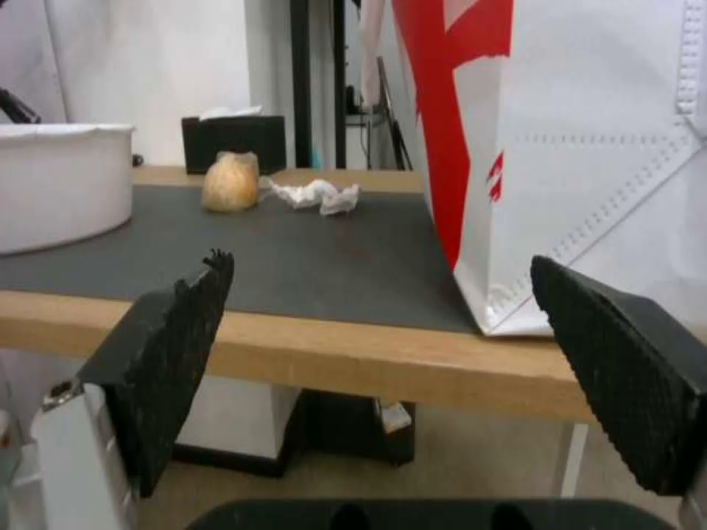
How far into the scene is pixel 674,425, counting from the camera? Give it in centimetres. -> 7.0
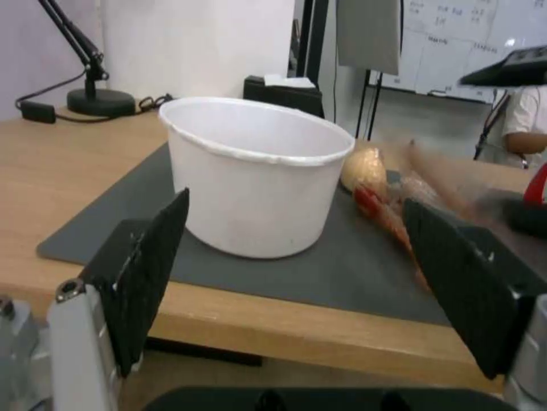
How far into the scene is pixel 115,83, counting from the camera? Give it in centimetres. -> 81.1
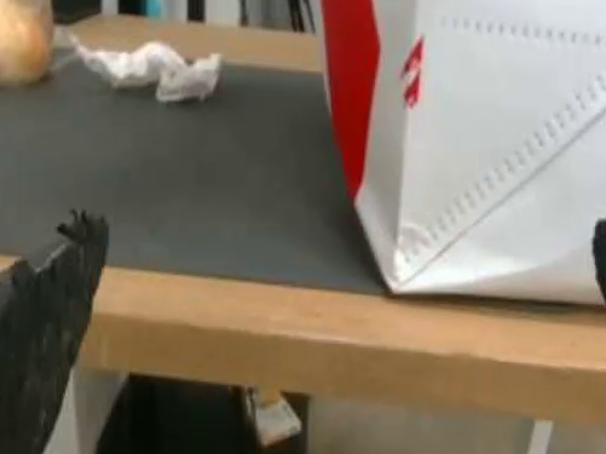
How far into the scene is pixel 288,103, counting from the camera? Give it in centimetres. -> 53.7
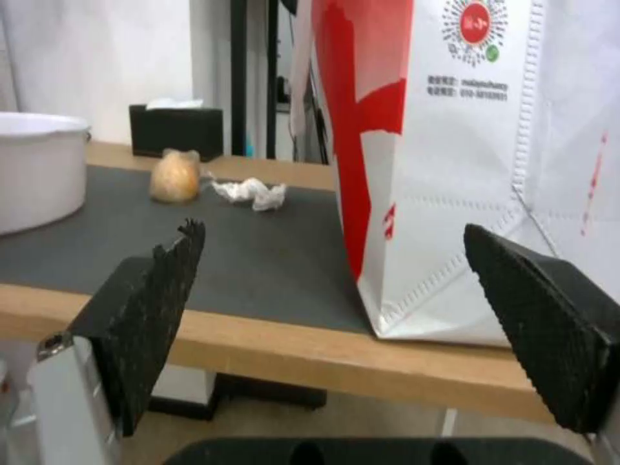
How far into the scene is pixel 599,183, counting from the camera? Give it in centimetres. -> 23.4
